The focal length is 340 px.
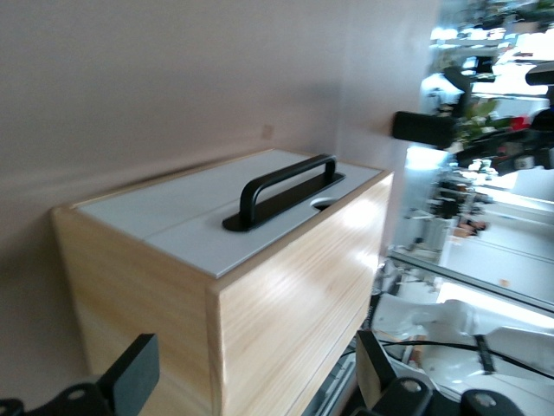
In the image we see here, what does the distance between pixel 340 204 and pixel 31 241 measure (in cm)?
29.2

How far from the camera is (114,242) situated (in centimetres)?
26.1

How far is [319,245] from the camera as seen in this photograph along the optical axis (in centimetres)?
31.3

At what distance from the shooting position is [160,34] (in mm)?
354

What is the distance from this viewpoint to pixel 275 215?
0.31 meters

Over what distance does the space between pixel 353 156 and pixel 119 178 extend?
693mm

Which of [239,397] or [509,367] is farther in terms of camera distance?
[509,367]

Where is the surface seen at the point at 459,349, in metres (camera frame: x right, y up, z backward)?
(0.466, -0.358, -0.863)

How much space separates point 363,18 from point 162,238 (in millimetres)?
737

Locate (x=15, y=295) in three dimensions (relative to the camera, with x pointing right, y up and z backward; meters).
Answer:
(-0.238, -0.076, -0.299)

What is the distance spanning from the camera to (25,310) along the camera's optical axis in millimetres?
310

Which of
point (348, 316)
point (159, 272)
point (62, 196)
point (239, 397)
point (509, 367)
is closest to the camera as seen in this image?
point (159, 272)

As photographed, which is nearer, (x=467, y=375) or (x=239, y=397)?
(x=239, y=397)

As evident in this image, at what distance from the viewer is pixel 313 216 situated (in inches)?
12.49

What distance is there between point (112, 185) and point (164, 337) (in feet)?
0.59

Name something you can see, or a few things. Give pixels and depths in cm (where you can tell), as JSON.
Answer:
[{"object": "top drawer", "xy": [287, 215], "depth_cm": 31.4}, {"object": "handle", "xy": [281, 187]}]

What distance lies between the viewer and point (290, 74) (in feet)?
1.88

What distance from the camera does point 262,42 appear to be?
19.43 inches
